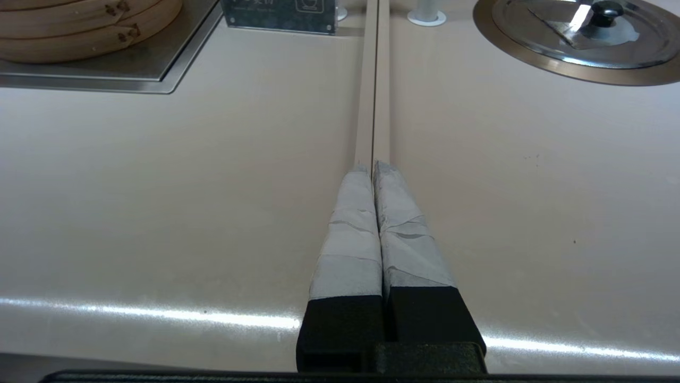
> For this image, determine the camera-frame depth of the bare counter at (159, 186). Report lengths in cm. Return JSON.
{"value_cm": 29.0}
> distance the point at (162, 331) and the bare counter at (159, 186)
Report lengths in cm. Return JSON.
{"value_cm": 12.7}
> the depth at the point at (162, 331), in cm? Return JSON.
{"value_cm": 21.4}
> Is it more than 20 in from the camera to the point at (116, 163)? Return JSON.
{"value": false}
